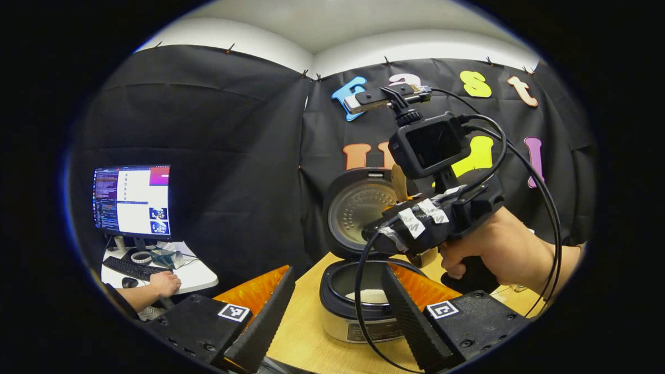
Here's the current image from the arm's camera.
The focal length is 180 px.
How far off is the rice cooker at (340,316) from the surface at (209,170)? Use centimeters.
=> 82.0 cm
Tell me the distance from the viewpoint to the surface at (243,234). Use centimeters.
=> 78.8 cm
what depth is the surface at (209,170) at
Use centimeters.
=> 67.9 cm
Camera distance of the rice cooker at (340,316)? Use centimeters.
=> 19.0 cm
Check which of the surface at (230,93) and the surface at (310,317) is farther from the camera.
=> The surface at (230,93)
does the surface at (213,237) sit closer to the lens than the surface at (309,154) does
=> Yes
